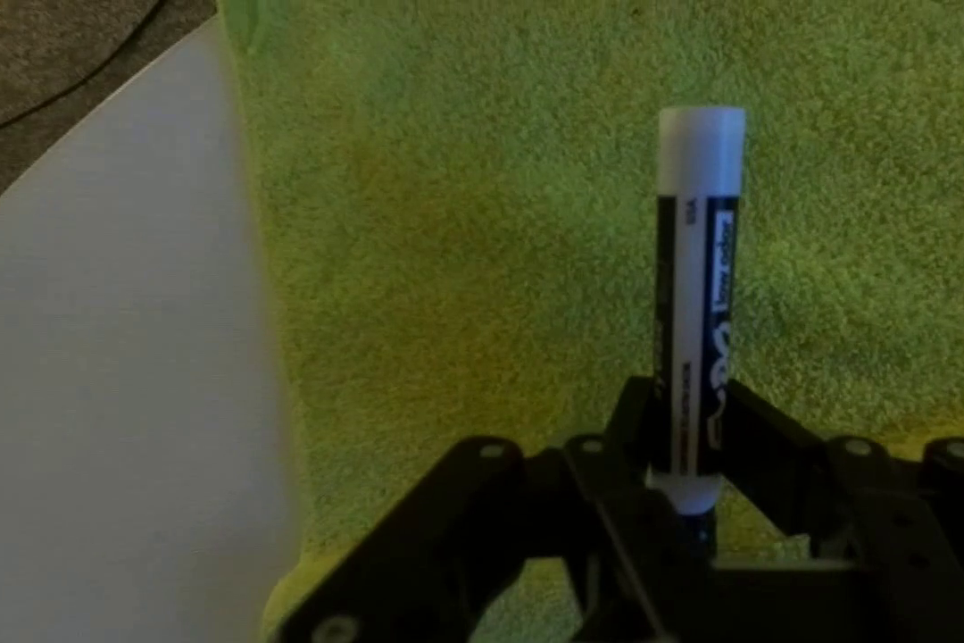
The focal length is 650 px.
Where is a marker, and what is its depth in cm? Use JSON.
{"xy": [702, 130], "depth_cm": 13.3}
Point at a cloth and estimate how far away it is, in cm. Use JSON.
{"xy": [452, 117], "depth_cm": 20.6}
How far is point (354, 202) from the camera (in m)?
0.22
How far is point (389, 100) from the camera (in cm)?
21.0
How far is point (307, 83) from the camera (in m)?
0.22
